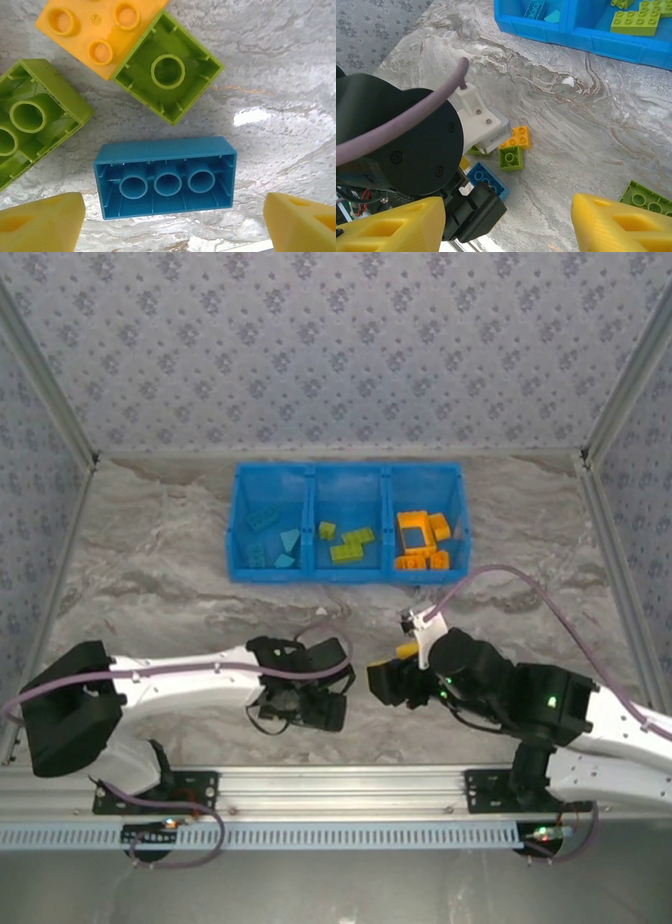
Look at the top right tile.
Could you tell me how far apart the spot at (443, 43) and the studded lime brick located at (650, 200) really are?
a. 191 cm b. 27 cm c. 52 cm d. 100 cm
c
Could you tell me how far apart the spot at (563, 126) and the spot at (444, 34) really are?
a. 75 cm b. 41 cm c. 249 cm d. 136 cm
b
Could you tell me how far apart the spot at (559, 192) and the blue bin located at (591, 40) really are?
a. 14 cm b. 37 cm c. 23 cm d. 60 cm
c
Could you tell me how far apart the spot at (604, 217) and the spot at (652, 101) really are?
a. 60 cm b. 87 cm c. 42 cm d. 29 cm
d
In this picture, how far from the camera is the blue bin located at (591, 40)?
a. 31 cm b. 15 cm
a
I'd like the distance from the camera to the studded lime brick located at (650, 200).
a. 93 cm b. 12 cm c. 47 cm d. 23 cm
d
Which is at a greater distance from the camera, the spot at (443, 43) or the spot at (652, 101)?
a. the spot at (652, 101) b. the spot at (443, 43)
b
